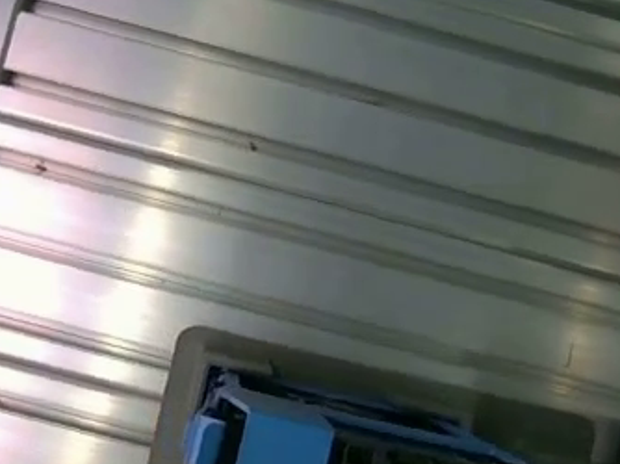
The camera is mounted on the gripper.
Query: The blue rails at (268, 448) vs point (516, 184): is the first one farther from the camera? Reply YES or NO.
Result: NO.
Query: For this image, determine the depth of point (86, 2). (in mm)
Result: Around 382 mm.
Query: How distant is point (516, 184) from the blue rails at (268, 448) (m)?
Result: Around 0.235 m.
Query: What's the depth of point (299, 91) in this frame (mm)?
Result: Around 387 mm.
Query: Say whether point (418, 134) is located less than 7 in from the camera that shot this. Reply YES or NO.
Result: NO.
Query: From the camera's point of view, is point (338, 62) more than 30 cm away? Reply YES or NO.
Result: YES.
